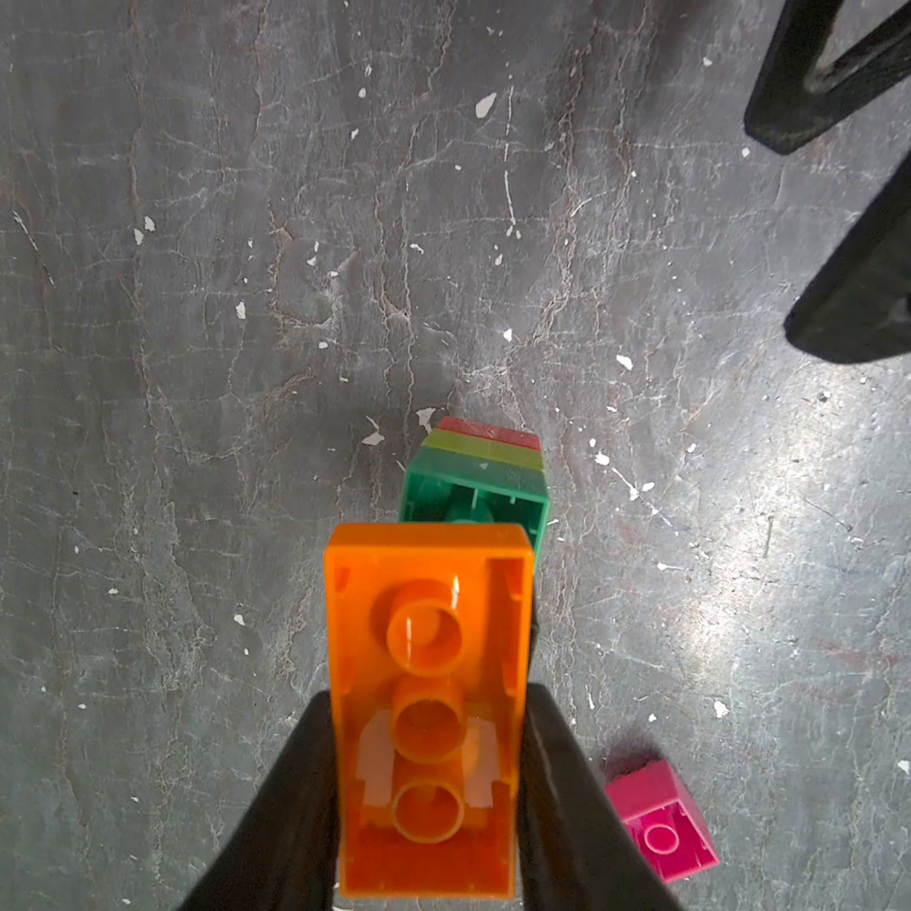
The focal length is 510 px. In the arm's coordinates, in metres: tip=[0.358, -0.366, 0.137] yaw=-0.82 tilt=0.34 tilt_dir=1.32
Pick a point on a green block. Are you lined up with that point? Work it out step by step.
Green block: at (458, 488)
Going straight down, the gripper lands at: (429, 724)
Gap right in the picture ≈ 0.001 m
Gap up in the picture ≈ 0.035 m
Picture right, in the arm's axes = (cos(yaw), sin(yaw)) = (cos(-0.82), sin(-0.82)) = (0.682, -0.731)
Picture up, in the arm's axes = (-sin(yaw), cos(yaw)) = (0.731, 0.682)
Move = gap right × picture right + gap up × picture up = 0.001 × (0.682, -0.731) + 0.035 × (0.731, 0.682) = (0.026, 0.023) m
Target = tip + move = (0.358, -0.366) + (0.026, 0.023) = (0.384, -0.343) m
Length of the move = √(0.026² + 0.023²) = 0.035 m
Lined up (within 0.02 m)? 0.035 ≥ 0.02, so no
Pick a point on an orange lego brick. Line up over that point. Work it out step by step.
Orange lego brick: at (427, 586)
Going straight down, the gripper lands at: (429, 724)
Gap right in the picture ≈ 0.002 m
Gap up in the picture ≈ 0.031 m
Picture right, in the arm's axes = (cos(yaw), sin(yaw)) = (cos(-0.82), sin(-0.82)) = (0.682, -0.731)
Picture up, in the arm's axes = (-sin(yaw), cos(yaw)) = (0.731, 0.682)
Move = gap right × picture right + gap up × picture up = 0.002 × (0.682, -0.731) + 0.031 × (0.731, 0.682) = (0.024, 0.020) m
Target = tip + move = (0.358, -0.366) + (0.024, 0.020) = (0.382, -0.346) m
Length of the move = √(0.024² + 0.020²) = 0.031 m
Lined up before the move (within 0.02 m)? 0.031 ≥ 0.02, so no
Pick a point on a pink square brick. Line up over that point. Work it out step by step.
Pink square brick: at (650, 799)
Going straight down, the gripper lands at: (429, 724)
Gap right in the picture ≈ 0.070 m
Gap up in the picture ≈ -0.107 m
Picture right, in the arm's axes = (cos(yaw), sin(yaw)) = (cos(-0.82), sin(-0.82)) = (0.682, -0.731)
Picture up, in the arm's axes = (-sin(yaw), cos(yaw)) = (0.731, 0.682)
Move = gap right × picture right + gap up × picture up = 0.070 × (0.682, -0.731) + (-0.107) × (0.731, 0.682) = (-0.030, -0.124) m
Target = tip + move = (0.358, -0.366) + (-0.030, -0.124) = (0.328, -0.490) m
Length of the move = √((-0.030)² + (-0.124)²) = 0.128 m
Lined up before the move (within 0.02 m)? 0.128 ≥ 0.02, so no
